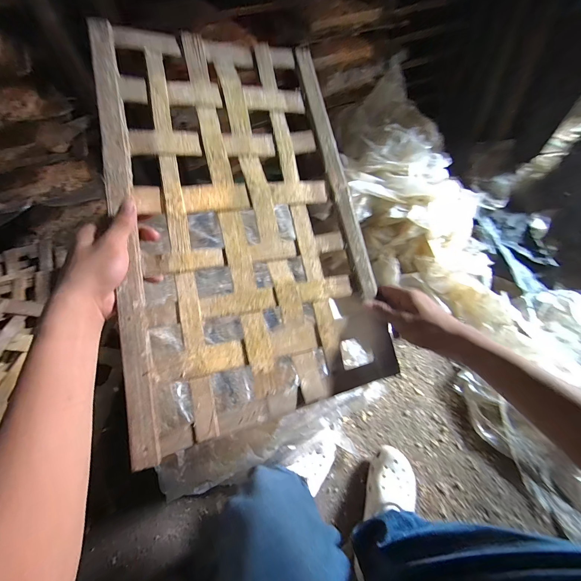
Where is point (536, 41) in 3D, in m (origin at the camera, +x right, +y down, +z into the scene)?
(0.793, -0.802, 0.927)

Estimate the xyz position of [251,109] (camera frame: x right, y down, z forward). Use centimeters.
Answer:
(-5.8, -26.9, 42.7)

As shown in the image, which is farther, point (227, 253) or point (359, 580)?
point (359, 580)

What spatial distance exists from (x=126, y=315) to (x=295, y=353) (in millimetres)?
195

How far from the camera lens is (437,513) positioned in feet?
2.123

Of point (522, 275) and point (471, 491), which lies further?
point (522, 275)

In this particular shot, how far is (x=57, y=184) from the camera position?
761mm

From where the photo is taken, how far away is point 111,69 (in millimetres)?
361

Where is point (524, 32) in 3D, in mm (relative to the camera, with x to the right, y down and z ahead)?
(768, -845, 944)

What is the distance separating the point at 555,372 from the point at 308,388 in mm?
721

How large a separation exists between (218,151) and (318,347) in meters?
0.294

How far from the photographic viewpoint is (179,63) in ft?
1.326

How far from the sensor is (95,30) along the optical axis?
1.186 ft

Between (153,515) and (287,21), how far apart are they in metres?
1.373

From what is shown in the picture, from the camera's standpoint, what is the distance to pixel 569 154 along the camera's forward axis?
3.714 ft

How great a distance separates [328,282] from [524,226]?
97.2cm

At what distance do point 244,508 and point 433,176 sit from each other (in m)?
1.019

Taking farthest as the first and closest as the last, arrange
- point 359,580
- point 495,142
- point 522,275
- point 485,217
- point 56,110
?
point 495,142 → point 485,217 → point 522,275 → point 56,110 → point 359,580

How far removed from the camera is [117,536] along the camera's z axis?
2.024 ft

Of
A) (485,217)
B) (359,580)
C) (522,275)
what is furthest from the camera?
(485,217)

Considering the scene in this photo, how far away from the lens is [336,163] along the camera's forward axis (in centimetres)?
44.4

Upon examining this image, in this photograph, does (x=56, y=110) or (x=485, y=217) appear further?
(x=485, y=217)

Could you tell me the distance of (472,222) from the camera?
3.196 feet
